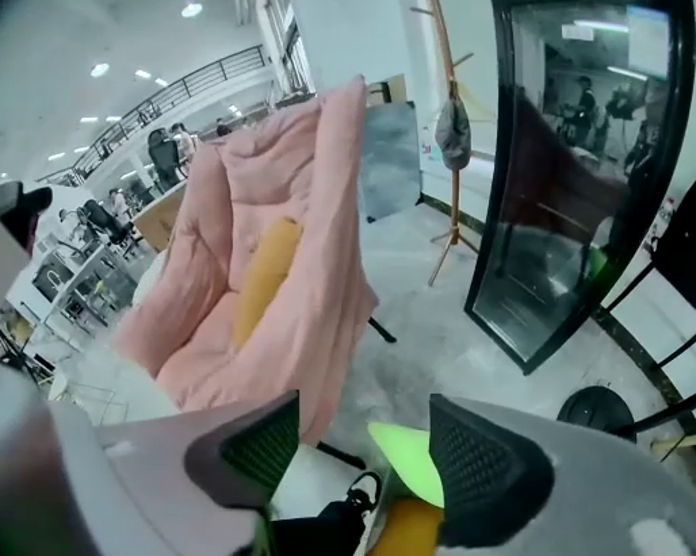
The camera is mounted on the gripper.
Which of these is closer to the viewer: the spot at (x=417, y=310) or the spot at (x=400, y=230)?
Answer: The spot at (x=417, y=310).
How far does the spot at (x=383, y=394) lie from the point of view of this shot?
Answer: 27.1 inches.
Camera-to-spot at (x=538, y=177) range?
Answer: 13.0 inches.
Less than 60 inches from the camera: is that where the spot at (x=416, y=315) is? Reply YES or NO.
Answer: YES.
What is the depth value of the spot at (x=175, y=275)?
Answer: 20.4 inches.
